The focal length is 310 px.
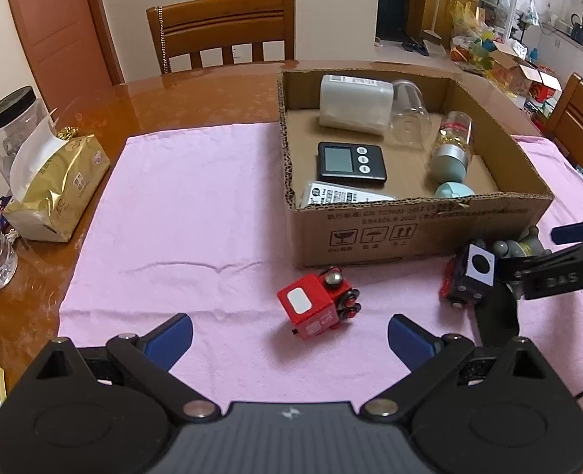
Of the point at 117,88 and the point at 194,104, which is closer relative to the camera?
the point at 194,104

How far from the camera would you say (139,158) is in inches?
14.15

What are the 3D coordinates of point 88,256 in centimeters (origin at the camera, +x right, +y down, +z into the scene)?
(-20.7, 1.8, 26.8)

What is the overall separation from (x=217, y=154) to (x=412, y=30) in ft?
12.653

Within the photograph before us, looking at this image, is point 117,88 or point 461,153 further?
point 117,88

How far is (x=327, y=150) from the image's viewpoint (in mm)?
307

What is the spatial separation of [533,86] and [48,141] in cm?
354.9

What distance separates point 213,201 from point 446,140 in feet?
0.807

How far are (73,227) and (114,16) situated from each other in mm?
2023

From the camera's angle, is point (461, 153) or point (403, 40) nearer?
point (461, 153)

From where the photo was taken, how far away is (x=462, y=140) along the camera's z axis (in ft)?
0.896

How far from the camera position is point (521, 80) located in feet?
6.792

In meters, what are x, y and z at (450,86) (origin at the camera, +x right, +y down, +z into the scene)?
(0.224, -0.214, 0.358)

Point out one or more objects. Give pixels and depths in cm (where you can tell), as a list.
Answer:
- tinsel-filled bottle (451, 147): 26.7 cm
- black timer (350, 161): 29.7 cm
- dark train (466, 279): 19.9 cm
- figurine (522, 249): 21.6 cm
- clear jar (410, 114)
- pink cloth (194, 221): 29.1 cm

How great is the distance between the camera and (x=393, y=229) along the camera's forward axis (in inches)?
8.73

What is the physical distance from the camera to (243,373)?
0.206m

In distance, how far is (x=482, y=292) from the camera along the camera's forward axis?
0.197 meters

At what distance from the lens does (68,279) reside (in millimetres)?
253
